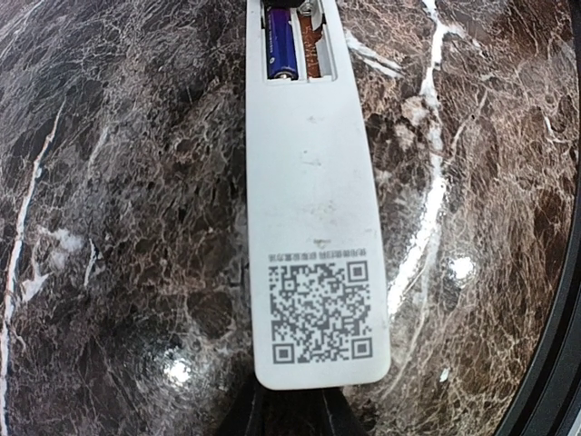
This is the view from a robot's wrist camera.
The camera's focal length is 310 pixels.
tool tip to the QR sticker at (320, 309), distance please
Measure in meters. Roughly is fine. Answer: The QR sticker at (320, 309) is 0.04 m away.
